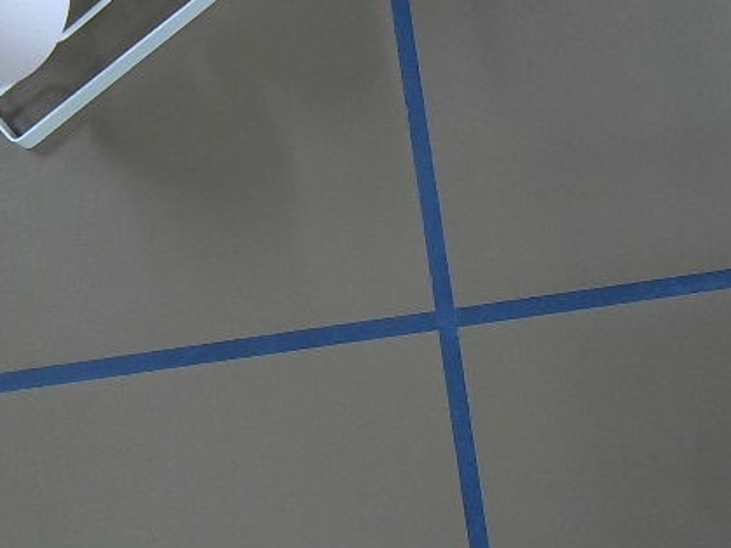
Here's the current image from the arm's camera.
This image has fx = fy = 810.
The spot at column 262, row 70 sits 17.1 inches from the camera.
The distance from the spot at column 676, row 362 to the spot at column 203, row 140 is 10.7 inches.
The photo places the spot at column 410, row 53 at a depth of 16.9 inches.
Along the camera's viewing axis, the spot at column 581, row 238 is 16.3 inches out.
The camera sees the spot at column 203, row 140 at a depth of 17.1 inches.
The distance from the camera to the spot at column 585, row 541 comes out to 15.8 inches.
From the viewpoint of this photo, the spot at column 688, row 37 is 16.5 inches away.
